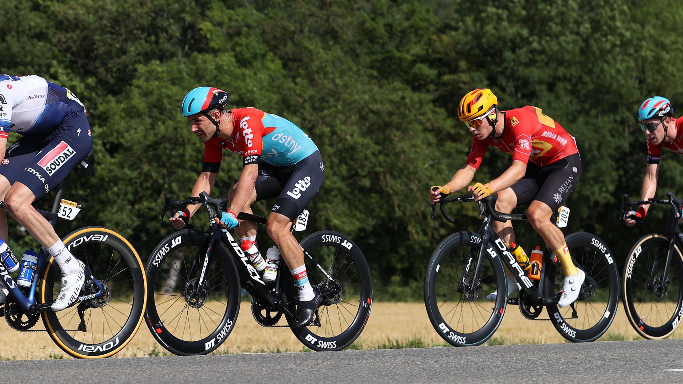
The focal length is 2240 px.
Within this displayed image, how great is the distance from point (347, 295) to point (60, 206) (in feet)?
9.32

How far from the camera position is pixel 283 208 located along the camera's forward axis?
669 inches

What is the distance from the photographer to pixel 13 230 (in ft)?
242

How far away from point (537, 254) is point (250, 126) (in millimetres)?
3867

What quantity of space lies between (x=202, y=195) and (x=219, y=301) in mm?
887

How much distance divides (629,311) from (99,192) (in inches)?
2336

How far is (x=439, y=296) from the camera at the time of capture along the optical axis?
58.2 ft

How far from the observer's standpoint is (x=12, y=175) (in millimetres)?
15735

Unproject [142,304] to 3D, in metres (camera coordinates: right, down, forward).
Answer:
(-1.44, 0.82, 16.15)

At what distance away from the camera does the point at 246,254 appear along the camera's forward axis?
55.6ft

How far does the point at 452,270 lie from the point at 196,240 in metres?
2.39

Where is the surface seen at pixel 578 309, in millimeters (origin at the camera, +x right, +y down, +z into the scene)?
(2062, 1020, 19514)

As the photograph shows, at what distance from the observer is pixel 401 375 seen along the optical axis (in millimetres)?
13255

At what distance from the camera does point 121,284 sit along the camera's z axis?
16.3 meters

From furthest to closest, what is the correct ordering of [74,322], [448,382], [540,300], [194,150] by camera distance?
[194,150] > [540,300] > [74,322] > [448,382]

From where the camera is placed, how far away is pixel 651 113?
2025 cm

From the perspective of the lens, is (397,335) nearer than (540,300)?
No

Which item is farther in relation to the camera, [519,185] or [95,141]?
[95,141]

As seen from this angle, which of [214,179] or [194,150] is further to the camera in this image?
[194,150]

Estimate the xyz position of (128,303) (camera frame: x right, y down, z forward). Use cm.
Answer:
(-156, 82, 1635)

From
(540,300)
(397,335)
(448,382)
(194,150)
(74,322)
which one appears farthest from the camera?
(194,150)

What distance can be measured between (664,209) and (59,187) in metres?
64.3

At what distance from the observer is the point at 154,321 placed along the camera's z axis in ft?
53.3
